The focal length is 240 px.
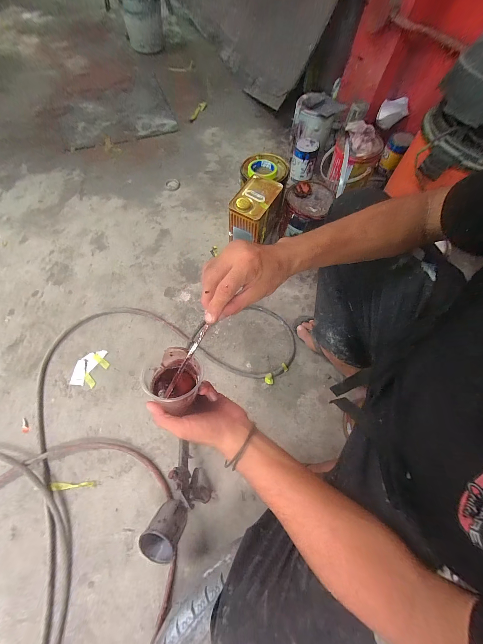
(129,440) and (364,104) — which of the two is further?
(364,104)

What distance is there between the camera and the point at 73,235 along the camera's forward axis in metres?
0.92

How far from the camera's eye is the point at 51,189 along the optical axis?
3.384 feet

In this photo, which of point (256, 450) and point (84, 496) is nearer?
point (256, 450)

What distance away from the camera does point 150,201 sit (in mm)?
1022

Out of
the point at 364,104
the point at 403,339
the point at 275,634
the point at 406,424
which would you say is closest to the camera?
the point at 275,634

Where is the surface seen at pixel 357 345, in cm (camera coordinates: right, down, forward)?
(29.6, 6.0, 60.5)

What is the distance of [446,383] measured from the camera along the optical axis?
0.33 meters

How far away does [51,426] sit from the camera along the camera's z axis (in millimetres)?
659

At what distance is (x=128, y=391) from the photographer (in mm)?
706

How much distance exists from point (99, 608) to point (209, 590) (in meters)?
0.31

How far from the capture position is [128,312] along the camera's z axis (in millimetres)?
798

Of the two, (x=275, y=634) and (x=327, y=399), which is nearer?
(x=275, y=634)

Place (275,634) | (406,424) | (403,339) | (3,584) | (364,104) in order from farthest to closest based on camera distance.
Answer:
(364,104) → (3,584) → (403,339) → (406,424) → (275,634)

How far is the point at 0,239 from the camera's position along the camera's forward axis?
0.92 meters

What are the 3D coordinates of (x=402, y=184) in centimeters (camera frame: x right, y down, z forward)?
(54.9, -47.0, 80.7)

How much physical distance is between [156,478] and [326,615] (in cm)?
50.7

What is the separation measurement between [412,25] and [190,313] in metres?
1.30

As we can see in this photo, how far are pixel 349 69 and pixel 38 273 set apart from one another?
5.225 feet

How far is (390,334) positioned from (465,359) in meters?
0.10

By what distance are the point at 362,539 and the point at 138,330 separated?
73.3 centimetres

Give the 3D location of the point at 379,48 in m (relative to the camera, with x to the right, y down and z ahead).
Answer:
(0.600, -1.189, 1.027)

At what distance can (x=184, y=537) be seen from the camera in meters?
0.59
